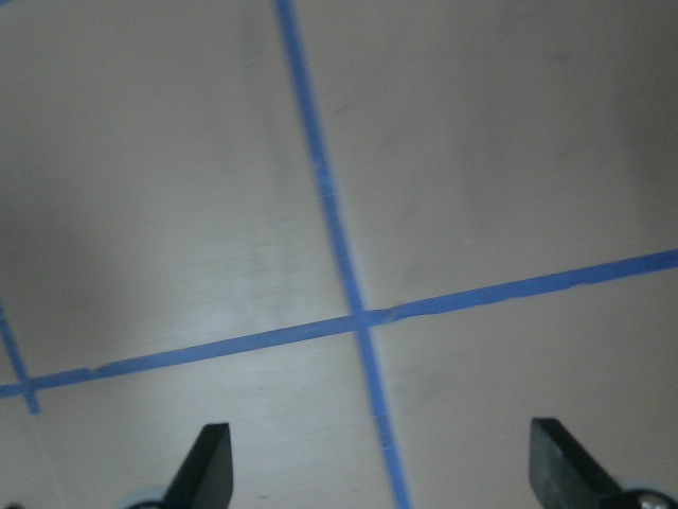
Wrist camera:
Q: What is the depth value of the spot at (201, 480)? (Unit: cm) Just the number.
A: 11.5
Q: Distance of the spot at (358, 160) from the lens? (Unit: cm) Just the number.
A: 27.4
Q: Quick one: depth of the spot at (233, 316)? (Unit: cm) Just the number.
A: 30.6
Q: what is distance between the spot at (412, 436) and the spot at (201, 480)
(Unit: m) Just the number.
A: 0.214
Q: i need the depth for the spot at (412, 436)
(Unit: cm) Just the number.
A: 30.6
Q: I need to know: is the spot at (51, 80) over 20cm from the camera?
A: Yes.
